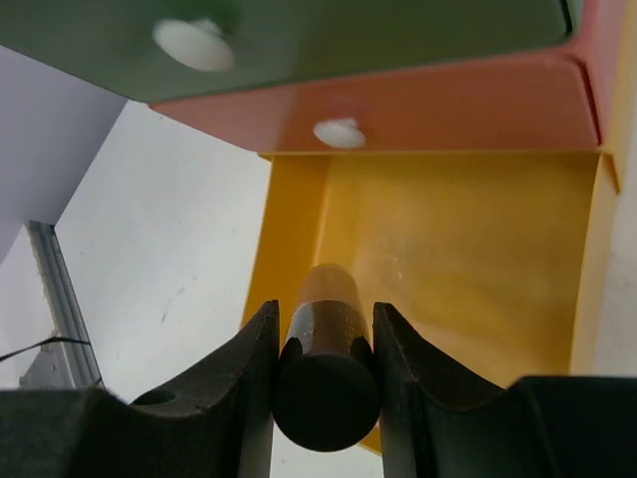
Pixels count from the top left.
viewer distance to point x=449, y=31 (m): 0.107
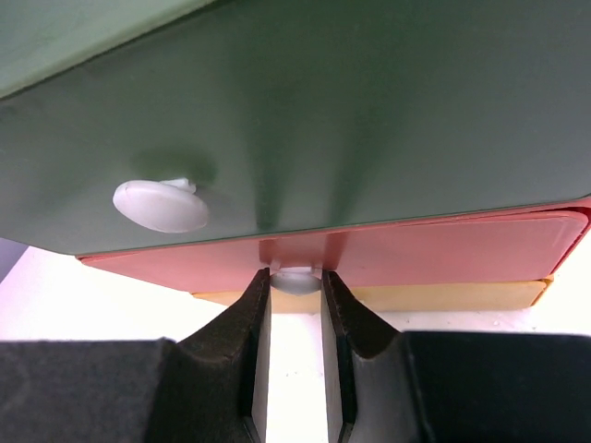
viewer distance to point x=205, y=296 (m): 0.217
